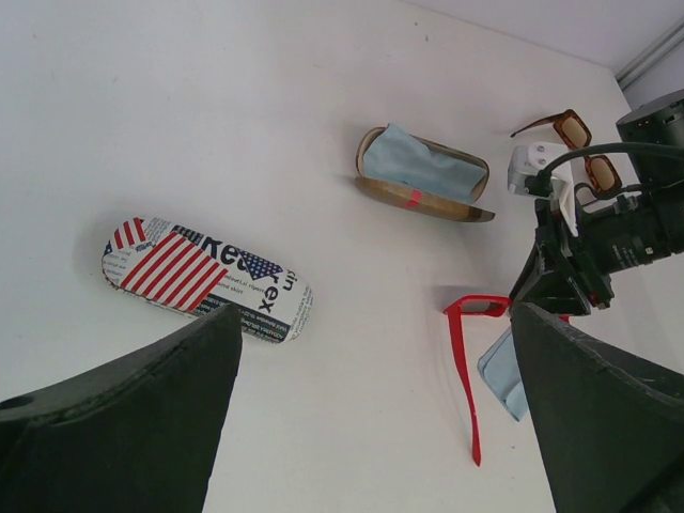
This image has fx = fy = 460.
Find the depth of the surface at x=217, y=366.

Approximately 0.130 m.

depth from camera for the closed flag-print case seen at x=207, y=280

Approximately 0.355 m.

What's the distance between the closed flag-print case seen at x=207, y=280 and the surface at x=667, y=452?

Approximately 0.327 m.

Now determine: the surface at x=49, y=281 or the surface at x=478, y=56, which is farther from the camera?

The surface at x=478, y=56.

